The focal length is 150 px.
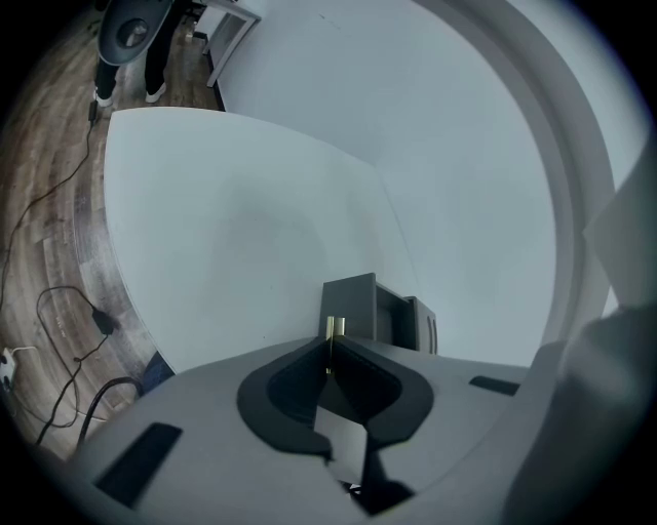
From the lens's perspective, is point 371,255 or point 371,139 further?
point 371,139

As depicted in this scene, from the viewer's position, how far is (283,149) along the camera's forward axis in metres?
0.161

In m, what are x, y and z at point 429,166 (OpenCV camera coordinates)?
(0.306, -0.293, 0.381)

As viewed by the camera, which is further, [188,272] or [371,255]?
[371,255]

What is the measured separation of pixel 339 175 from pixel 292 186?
130 millimetres

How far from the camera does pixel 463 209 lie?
0.376 m

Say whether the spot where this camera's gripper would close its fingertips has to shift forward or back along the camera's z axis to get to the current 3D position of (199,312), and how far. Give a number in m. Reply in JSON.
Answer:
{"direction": "back", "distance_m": 0.034}

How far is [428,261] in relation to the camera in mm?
496

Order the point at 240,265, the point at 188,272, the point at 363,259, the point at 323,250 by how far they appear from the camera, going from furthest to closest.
the point at 363,259 → the point at 323,250 → the point at 240,265 → the point at 188,272

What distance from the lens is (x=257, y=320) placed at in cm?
10.2

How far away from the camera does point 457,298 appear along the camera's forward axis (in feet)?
1.570

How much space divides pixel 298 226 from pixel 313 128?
1.858 ft

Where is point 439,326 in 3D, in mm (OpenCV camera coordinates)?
(473, 278, 553)

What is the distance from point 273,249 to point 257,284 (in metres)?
0.033

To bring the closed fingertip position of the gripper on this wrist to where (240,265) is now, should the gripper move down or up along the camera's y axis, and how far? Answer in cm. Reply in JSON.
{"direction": "up", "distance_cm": 5.1}

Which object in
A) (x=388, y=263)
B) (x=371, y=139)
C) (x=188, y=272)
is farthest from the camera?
(x=371, y=139)

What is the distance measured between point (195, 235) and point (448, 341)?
0.870m

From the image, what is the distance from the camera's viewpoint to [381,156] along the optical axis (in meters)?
0.442

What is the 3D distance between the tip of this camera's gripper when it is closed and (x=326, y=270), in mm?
77

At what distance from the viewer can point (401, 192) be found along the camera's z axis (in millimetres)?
457

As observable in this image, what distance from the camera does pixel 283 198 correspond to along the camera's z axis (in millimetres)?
147

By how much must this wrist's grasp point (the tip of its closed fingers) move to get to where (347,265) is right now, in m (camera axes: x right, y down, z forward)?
(0.016, -0.049, 0.097)

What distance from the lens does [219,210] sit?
9.7 cm

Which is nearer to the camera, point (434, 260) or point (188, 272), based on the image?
point (188, 272)

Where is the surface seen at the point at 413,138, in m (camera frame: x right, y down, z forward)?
(0.259, -0.382, 0.369)

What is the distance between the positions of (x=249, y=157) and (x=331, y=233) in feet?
0.409

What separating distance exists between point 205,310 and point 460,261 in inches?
24.85
